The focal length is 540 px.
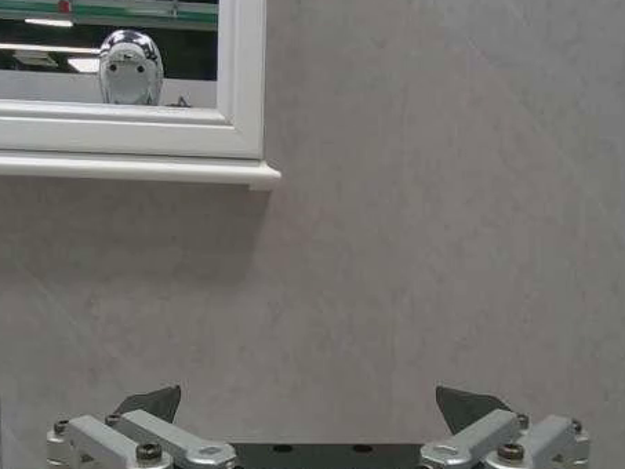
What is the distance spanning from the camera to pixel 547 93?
700 millimetres

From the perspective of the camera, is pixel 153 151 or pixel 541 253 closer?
pixel 153 151

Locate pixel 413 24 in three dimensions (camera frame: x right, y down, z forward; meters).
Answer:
(0.121, -0.255, 0.676)

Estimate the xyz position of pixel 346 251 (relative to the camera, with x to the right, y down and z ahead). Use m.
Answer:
(0.042, 0.022, 0.677)

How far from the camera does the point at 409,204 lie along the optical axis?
0.684 m

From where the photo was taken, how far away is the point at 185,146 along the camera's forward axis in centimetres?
54.0

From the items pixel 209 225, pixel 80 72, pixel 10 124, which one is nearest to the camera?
pixel 10 124

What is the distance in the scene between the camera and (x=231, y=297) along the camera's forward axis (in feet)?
2.165

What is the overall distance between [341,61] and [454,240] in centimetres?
26.3

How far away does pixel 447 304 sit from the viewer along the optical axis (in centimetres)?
69.7

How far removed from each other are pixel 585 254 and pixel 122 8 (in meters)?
0.637

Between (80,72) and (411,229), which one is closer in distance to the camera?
(80,72)

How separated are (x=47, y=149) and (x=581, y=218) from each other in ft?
2.112

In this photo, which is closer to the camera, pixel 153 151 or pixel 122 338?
pixel 153 151

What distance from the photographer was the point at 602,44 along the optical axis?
27.79 inches

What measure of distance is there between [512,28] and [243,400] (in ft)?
1.880

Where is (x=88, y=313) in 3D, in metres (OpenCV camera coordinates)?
(-0.274, 0.097, 0.637)

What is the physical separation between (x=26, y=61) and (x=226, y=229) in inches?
11.25

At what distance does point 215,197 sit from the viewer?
653 millimetres

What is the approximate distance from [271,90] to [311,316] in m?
0.282

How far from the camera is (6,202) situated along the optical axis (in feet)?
2.034

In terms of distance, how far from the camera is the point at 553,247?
711 mm

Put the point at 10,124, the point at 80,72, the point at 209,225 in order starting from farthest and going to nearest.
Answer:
the point at 209,225, the point at 80,72, the point at 10,124
